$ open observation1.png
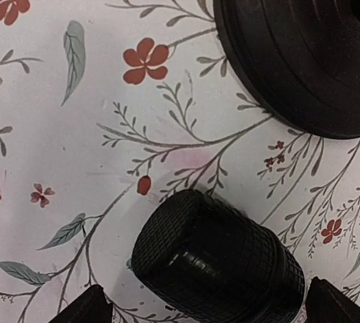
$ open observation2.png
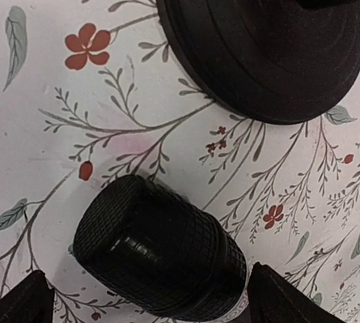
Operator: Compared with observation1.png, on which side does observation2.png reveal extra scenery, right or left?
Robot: right
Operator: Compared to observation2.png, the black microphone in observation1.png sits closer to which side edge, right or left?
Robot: right
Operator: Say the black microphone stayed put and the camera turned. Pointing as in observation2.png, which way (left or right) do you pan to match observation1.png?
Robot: left
